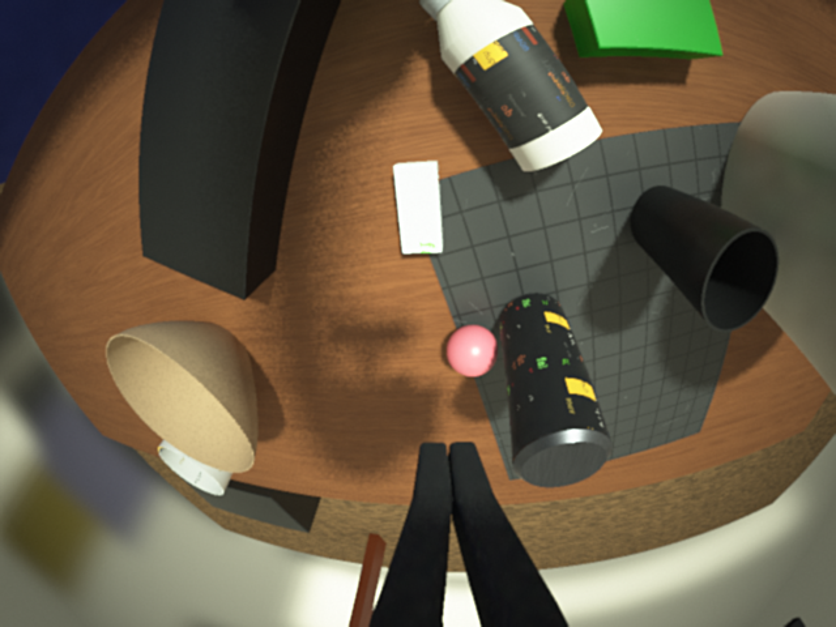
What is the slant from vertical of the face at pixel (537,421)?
0°

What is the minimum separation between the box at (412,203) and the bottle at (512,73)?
43mm

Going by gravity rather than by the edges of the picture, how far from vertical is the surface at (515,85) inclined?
73°

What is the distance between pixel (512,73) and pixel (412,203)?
103mm

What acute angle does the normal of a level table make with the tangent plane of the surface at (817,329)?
0°

